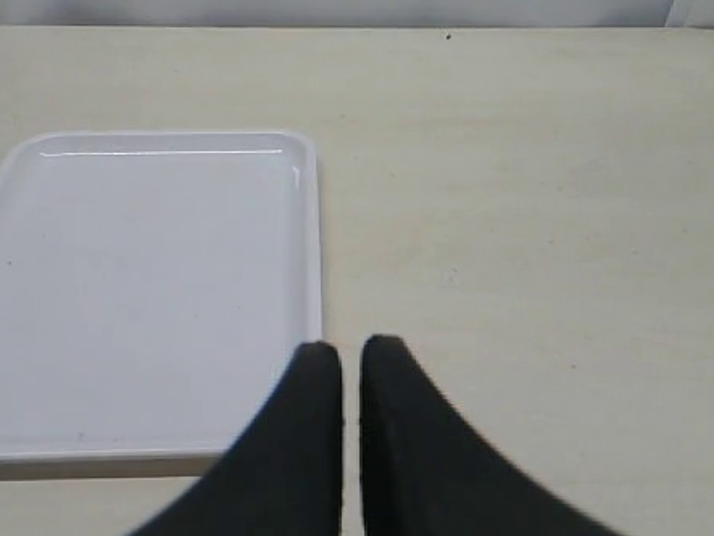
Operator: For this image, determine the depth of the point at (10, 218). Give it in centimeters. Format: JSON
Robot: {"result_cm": 47}
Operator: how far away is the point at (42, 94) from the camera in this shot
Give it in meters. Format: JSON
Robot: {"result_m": 0.59}
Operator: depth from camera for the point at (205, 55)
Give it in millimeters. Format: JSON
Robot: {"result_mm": 653}
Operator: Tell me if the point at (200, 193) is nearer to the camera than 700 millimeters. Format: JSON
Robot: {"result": true}
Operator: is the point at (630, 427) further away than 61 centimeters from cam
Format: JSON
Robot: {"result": false}
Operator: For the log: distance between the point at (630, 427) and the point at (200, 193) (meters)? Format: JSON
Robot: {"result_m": 0.28}
